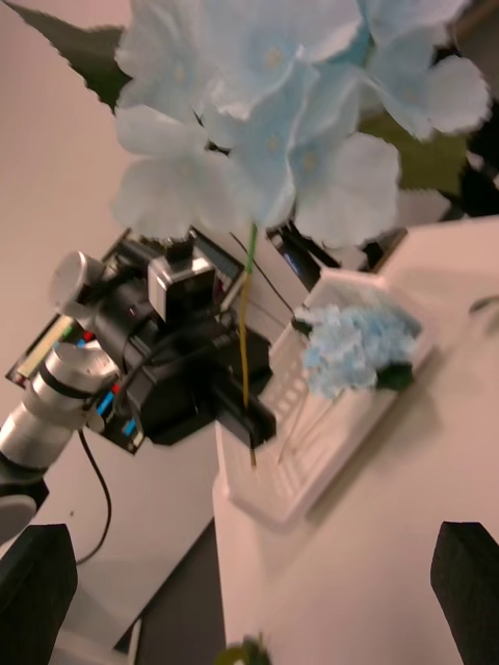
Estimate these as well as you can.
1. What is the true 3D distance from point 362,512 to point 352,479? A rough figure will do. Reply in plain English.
Between point 362,512 and point 352,479, the distance is 6 cm.
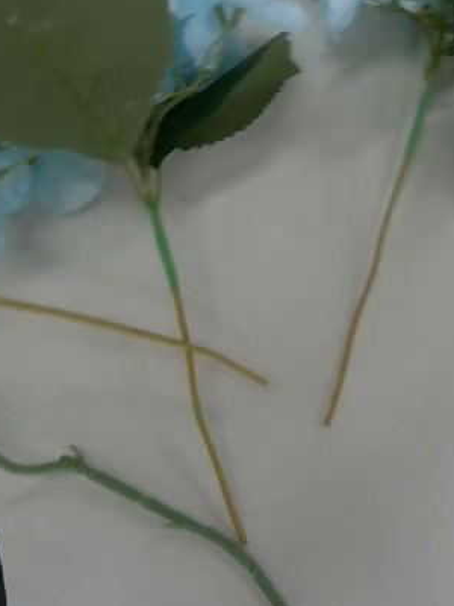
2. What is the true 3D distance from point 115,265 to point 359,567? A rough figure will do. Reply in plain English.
Between point 115,265 and point 359,567, the distance is 20 cm.
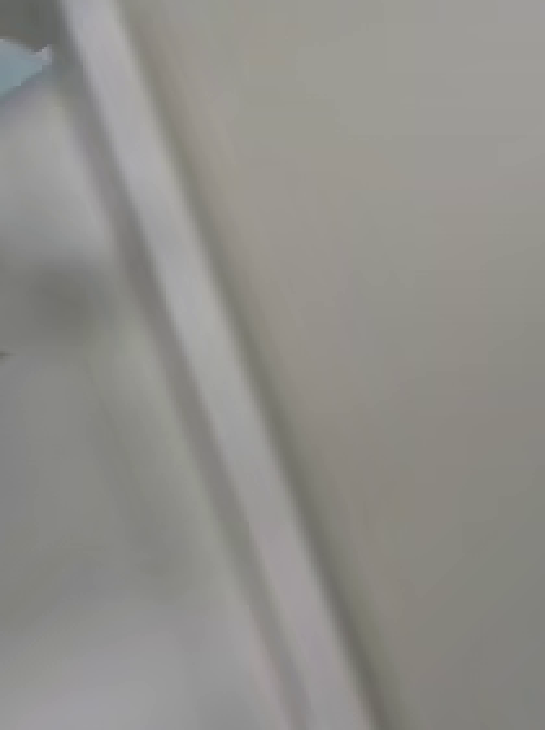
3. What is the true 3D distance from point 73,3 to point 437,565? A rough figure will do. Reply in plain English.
Between point 73,3 and point 437,565, the distance is 19 cm.
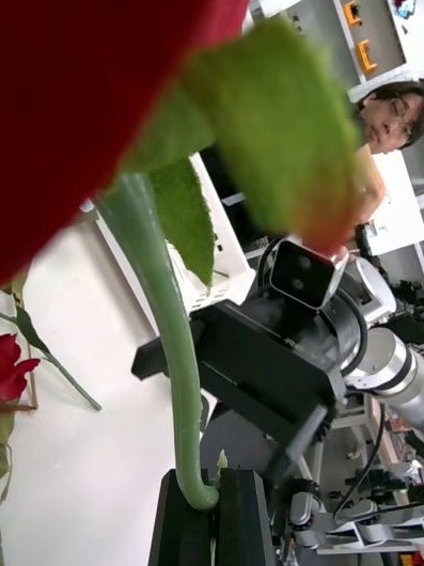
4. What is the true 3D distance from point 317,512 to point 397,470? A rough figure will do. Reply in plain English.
Between point 317,512 and point 397,470, the distance is 54 cm.
